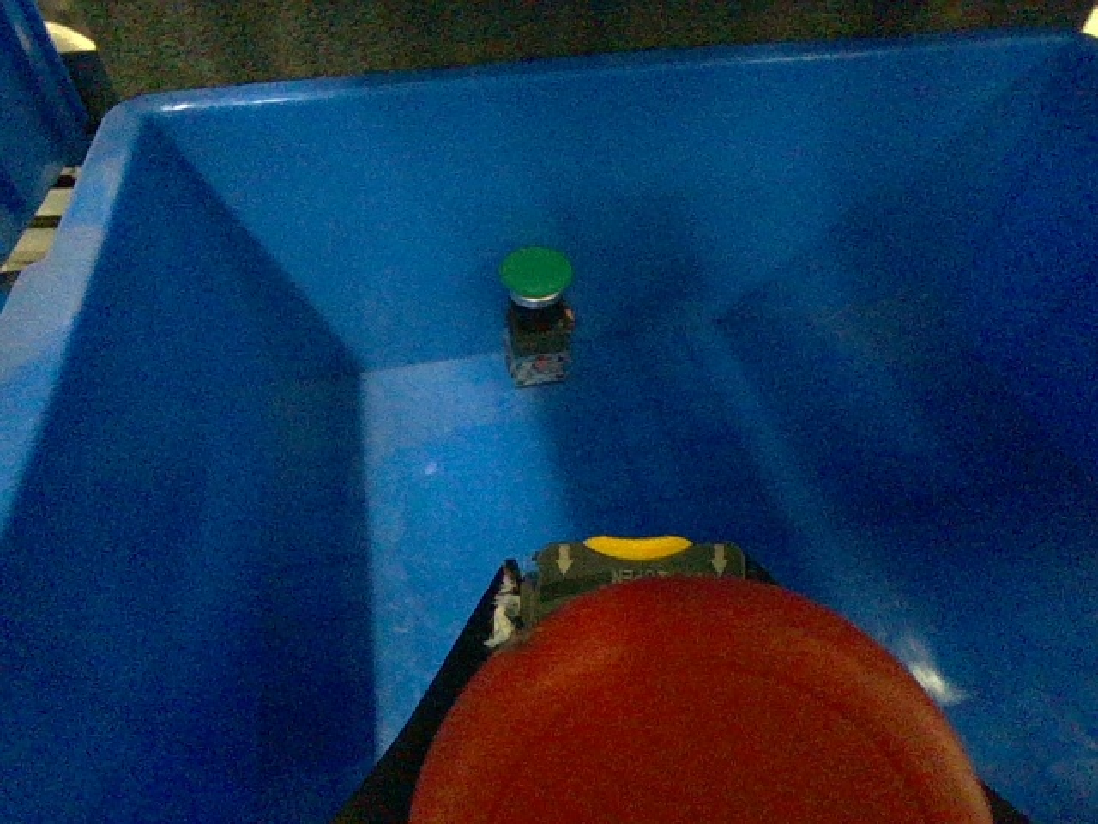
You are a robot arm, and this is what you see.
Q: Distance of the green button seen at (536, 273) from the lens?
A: 358 millimeters
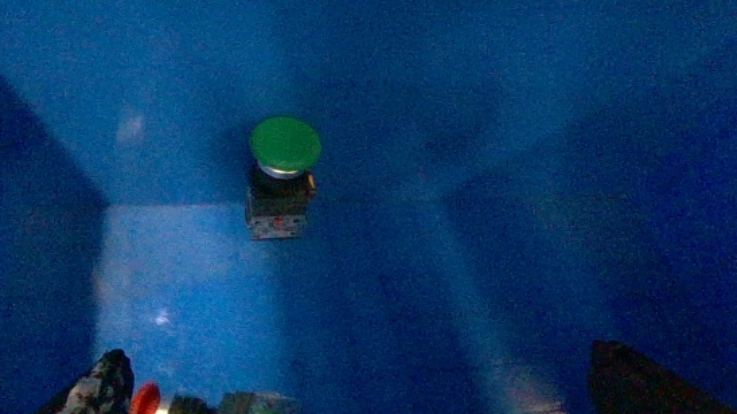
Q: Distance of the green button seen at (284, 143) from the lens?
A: 286 millimeters
